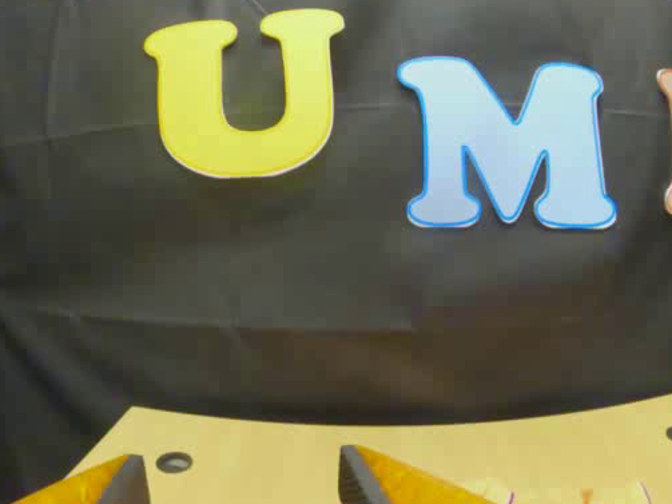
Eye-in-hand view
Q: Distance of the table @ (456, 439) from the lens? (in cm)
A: 66.7 centimeters
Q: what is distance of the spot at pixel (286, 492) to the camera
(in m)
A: 0.531 meters
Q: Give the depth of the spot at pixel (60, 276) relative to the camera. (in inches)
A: 30.2 inches
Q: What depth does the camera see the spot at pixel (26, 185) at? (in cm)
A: 74.6 centimeters
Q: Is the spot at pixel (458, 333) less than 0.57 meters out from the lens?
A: no
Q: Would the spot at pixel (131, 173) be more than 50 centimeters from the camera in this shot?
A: yes
